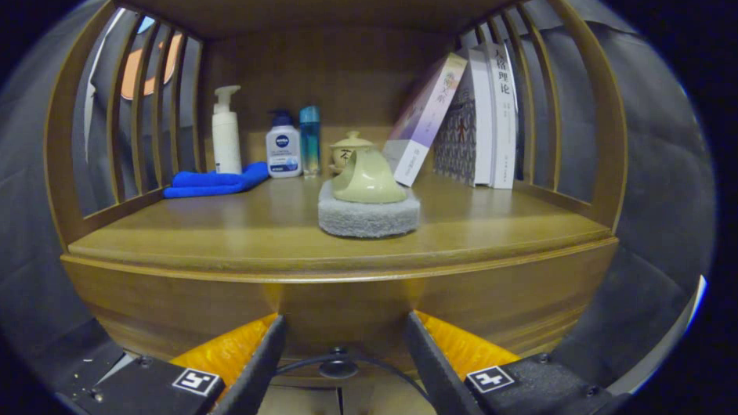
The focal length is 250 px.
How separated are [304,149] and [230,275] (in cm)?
33.6

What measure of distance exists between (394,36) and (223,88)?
344mm

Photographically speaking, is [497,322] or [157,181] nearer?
[497,322]

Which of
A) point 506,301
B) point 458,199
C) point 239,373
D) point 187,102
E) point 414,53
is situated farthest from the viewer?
point 414,53

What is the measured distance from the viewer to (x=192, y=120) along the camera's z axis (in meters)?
0.36

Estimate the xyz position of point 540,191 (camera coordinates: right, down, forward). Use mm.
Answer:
(227, -27, 274)

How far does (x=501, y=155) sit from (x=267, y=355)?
367mm

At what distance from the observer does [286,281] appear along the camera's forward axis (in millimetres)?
121

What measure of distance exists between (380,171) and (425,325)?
0.379 feet

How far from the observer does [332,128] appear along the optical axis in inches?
17.22

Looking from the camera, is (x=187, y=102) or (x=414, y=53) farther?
(x=414, y=53)

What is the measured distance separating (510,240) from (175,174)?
429 millimetres

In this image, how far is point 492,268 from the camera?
0.14m

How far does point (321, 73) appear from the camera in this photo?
0.40 m

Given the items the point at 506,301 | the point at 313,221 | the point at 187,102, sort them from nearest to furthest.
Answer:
the point at 506,301 → the point at 313,221 → the point at 187,102

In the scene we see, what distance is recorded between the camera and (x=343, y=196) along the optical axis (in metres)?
0.17

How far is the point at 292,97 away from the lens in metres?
0.41

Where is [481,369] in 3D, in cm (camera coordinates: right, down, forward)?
(4.8, 7.3, 7.3)

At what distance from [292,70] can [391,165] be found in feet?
0.94

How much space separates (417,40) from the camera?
39.5 cm

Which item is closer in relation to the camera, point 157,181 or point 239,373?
point 239,373

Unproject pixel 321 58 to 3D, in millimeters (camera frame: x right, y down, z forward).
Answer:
(-79, -325, 388)

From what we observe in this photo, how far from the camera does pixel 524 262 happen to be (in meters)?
0.14
